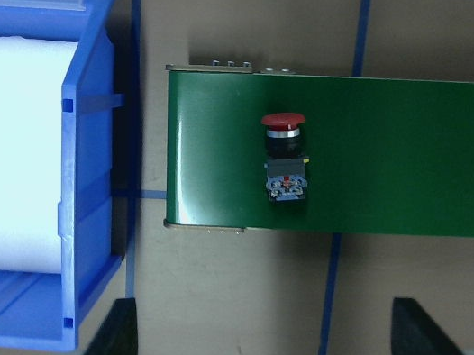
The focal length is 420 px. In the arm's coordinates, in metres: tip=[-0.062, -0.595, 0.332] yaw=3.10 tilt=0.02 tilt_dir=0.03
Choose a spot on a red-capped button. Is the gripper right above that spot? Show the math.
Red-capped button: at (278, 121)
Spot straight below the gripper: (255, 185)
Gap right in the image ~ 0.022 m
Gap up in the image ~ 0.063 m
Image right, in the arm's axes = (cos(yaw), sin(yaw)) = (cos(3.10), sin(3.10)) = (-0.999, 0.042)
Image up, in the arm's axes = (-sin(yaw), cos(yaw)) = (-0.042, -0.999)
Move = gap right * image right + gap up * image up = 0.022 * (-0.999, 0.042) + 0.063 * (-0.042, -0.999) = (-0.025, -0.062) m
Target = tip + move = (-0.062, -0.595) + (-0.025, -0.062) = (-0.087, -0.657) m
Length of the move = sqrt((-0.025)**2 + (-0.062)**2) = 0.067 m
Lined up (within 0.02 m)? 0.067 >= 0.02, so no
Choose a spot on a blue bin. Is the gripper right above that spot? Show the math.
Blue bin: at (2, 308)
Spot straight below the gripper: (255, 185)
Gap right in the image ~ -0.247 m
Gap up in the image ~ -0.109 m
Image right, in the arm's axes = (cos(yaw), sin(yaw)) = (cos(3.10), sin(3.10)) = (-0.999, 0.042)
Image up, in the arm's axes = (-sin(yaw), cos(yaw)) = (-0.042, -0.999)
Move = gap right * image right + gap up * image up = -0.247 * (-0.999, 0.042) + (-0.109) * (-0.042, -0.999) = (0.251, 0.099) m
Target = tip + move = (-0.062, -0.595) + (0.251, 0.099) = (0.189, -0.496) m
Length of the move = sqrt(0.251**2 + 0.099**2) = 0.270 m
Lined up (within 0.02 m)? 0.270 >= 0.02, so no
